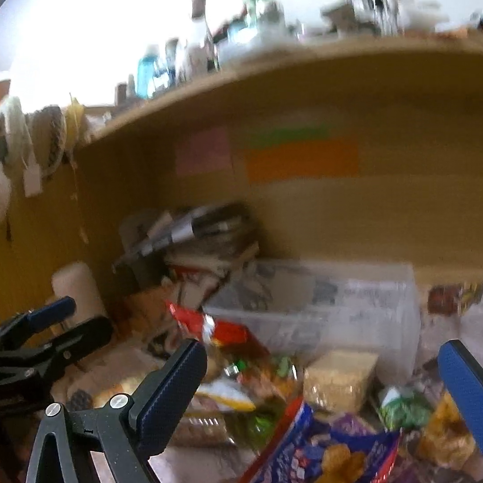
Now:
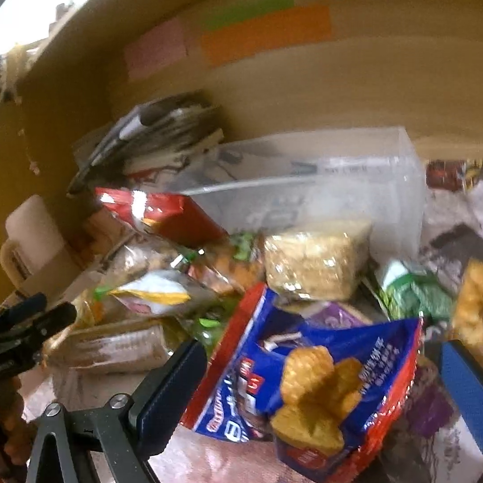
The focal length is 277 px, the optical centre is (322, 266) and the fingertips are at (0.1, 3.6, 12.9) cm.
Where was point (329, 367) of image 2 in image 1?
[348, 455]
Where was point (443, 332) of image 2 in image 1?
[420, 434]
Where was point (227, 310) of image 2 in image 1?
[276, 414]
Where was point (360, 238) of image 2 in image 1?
[370, 373]
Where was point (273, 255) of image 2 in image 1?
[310, 381]
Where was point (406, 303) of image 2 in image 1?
[396, 416]
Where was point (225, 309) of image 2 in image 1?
[275, 414]
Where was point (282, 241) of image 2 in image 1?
[317, 372]
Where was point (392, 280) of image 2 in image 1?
[388, 401]
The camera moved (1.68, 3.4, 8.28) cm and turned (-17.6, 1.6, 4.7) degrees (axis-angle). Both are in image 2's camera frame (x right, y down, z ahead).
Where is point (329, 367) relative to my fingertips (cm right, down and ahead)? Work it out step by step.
Same point in image 1: (348, 455)
Lens distortion: too large to triangulate
Estimated depth ≈ 9.0 cm
Right of the camera ≈ 0.3 cm
Down from the camera ≈ 3.5 cm
Offset = (right, down, depth) - fingertips = (0.3, 3.5, 9.0) - (0.1, 3.6, 12.9) = (0.2, -0.1, -3.9) cm
Is that point where the fingertips would close? maybe
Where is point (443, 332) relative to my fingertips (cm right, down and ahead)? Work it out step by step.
Same point in image 1: (420, 434)
Lens distortion: too large to triangulate
Estimated depth ≈ 15.8 cm
Right of the camera ≈ 7.6 cm
Down from the camera ≈ 4.1 cm
Offset = (right, down, depth) - fingertips = (7.6, 4.1, 15.8) - (0.1, 3.6, 12.9) = (7.5, 0.5, 2.9) cm
Is that point where the fingertips would close? no
